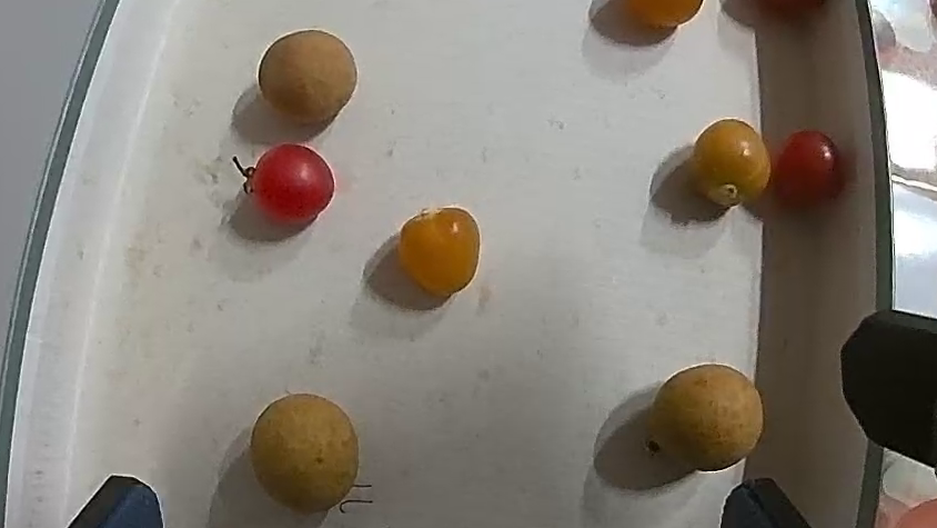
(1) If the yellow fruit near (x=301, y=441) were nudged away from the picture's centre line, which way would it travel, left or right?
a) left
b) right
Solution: a) left
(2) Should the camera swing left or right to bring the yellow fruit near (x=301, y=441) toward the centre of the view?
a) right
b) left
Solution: b) left
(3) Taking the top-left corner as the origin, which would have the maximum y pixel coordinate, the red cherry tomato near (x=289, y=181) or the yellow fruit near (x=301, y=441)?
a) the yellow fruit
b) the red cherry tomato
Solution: a) the yellow fruit
